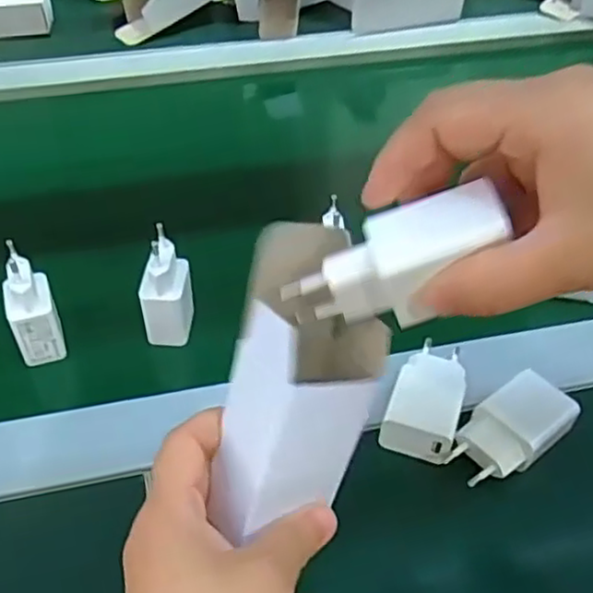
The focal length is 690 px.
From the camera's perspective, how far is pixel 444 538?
553 millimetres

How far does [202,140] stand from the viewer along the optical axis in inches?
33.92

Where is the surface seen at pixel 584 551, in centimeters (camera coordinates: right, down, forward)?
(20.8, 18.4, 49.3)

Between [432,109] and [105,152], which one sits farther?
[105,152]

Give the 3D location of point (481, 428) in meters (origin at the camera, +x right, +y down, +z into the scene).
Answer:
(0.102, 0.073, 0.378)

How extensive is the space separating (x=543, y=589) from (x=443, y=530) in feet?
0.28

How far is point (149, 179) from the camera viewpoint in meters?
0.86

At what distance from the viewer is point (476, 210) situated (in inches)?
9.03

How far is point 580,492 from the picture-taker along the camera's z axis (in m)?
0.50

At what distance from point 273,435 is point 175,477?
4.1cm

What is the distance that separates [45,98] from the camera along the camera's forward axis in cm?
79.9

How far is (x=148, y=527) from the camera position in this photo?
0.806ft

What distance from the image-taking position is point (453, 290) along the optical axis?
0.761ft

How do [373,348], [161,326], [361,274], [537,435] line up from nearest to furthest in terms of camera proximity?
[361,274] < [373,348] < [537,435] < [161,326]

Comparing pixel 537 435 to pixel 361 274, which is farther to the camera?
pixel 537 435

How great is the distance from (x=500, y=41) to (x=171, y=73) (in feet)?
1.29

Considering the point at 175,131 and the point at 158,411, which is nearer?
the point at 158,411

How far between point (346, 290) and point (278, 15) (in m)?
0.61

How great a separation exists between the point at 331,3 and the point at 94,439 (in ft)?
2.07

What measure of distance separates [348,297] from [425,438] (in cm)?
16.0

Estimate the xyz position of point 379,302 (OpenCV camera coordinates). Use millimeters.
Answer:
(30, 2, 249)

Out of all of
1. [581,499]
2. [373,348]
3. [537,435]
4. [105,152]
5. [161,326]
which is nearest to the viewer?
[373,348]

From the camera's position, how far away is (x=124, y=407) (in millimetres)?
402
